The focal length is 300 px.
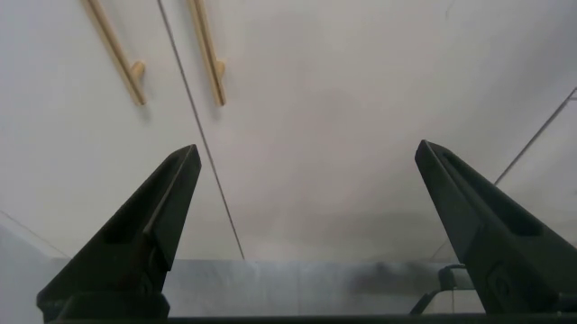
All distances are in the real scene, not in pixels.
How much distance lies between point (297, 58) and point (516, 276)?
23.9cm

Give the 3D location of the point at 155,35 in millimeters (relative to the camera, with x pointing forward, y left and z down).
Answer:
(254, 117, -112)

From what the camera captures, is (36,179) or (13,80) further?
(36,179)

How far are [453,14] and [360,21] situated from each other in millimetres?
74

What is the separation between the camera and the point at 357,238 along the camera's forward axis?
0.579 metres

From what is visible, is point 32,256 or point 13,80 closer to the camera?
point 13,80

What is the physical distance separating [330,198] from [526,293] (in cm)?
39.4

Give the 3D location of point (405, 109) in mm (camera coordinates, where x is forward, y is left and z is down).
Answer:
(318, -124, -59)

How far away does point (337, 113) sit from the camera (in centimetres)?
32.4

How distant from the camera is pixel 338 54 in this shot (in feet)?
0.875

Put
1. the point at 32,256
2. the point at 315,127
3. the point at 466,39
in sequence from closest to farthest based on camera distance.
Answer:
the point at 466,39
the point at 315,127
the point at 32,256

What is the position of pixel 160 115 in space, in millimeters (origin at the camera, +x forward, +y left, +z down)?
(330, 146, -54)

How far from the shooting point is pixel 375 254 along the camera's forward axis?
0.644 metres

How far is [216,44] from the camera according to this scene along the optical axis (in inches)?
10.26

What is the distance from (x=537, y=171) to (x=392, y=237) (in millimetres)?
257

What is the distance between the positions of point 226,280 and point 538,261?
2.612 feet

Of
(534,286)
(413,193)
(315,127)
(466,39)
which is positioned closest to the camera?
(534,286)

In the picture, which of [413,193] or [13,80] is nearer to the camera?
[13,80]

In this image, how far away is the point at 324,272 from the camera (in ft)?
2.558

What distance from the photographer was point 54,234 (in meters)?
0.585

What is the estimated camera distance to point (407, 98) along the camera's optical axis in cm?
30.6

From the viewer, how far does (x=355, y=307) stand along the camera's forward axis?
0.723 metres

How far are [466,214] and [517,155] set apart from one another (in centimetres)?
36.8
